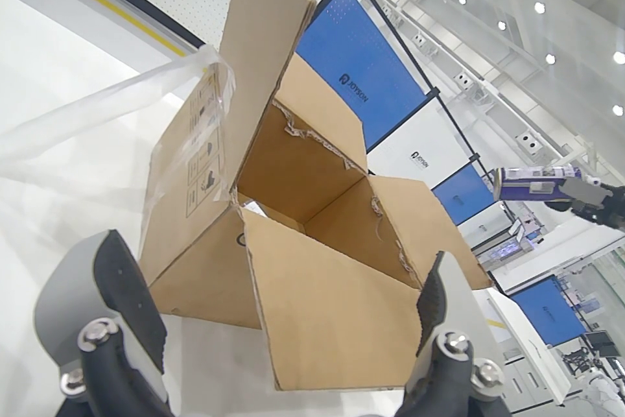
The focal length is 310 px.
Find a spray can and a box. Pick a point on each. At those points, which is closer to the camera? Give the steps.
Spray can: at (526, 181), depth ≈ 37.1 cm
Box: at (267, 224), depth ≈ 21.9 cm
Compare the depths: 21.9 < 37.1
Answer: box
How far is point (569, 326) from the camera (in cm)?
449.0
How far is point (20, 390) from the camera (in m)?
0.198
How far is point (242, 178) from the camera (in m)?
0.491
